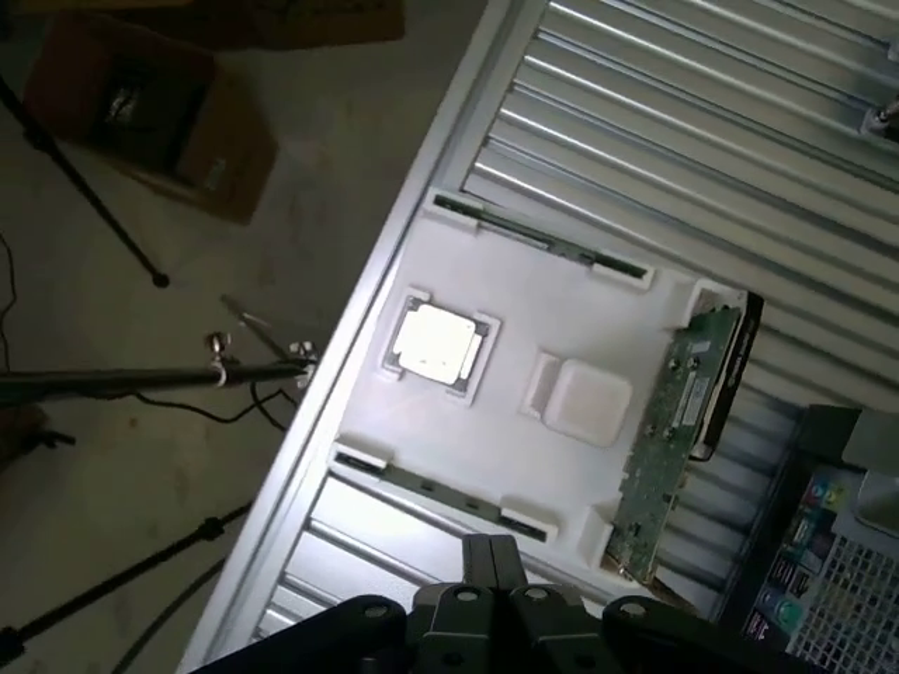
How much is the width of the square silver processor chip at (438, 343)? (Unit: cm) Round it. 5 cm
